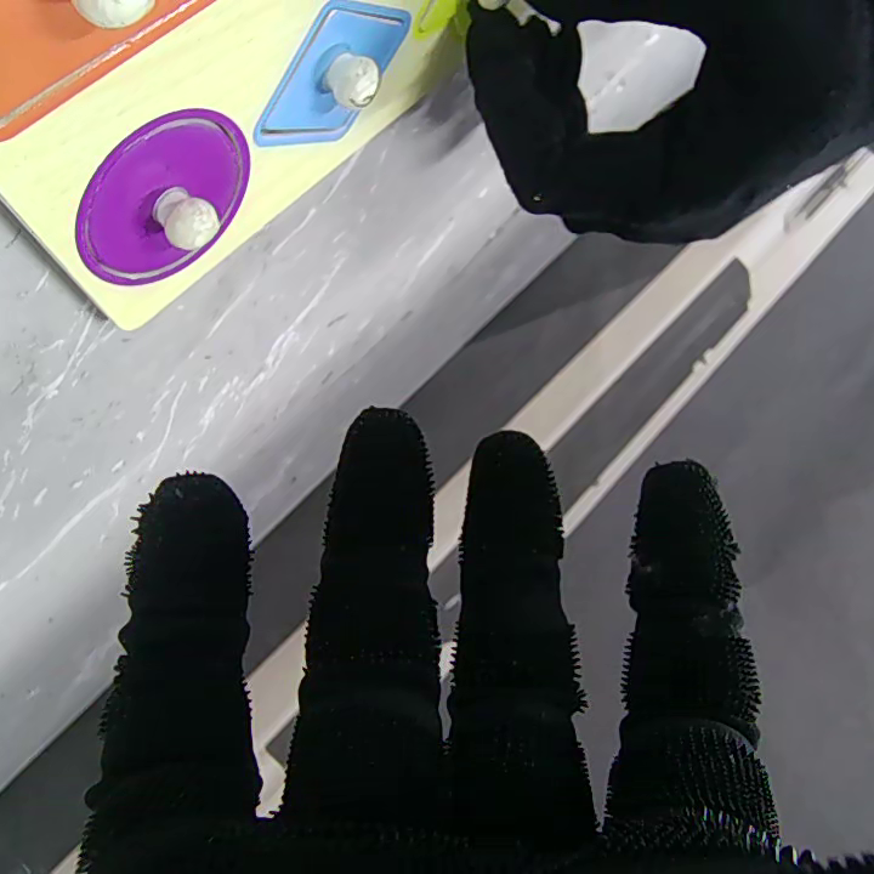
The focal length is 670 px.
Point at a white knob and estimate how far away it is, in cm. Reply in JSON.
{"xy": [188, 216], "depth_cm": 15.9}
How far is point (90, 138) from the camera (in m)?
0.13
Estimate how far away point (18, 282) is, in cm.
14.7
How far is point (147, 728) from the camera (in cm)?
9.1
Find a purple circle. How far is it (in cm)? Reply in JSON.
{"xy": [188, 149], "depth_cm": 15.4}
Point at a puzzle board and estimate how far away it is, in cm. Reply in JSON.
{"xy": [96, 117], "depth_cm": 12.9}
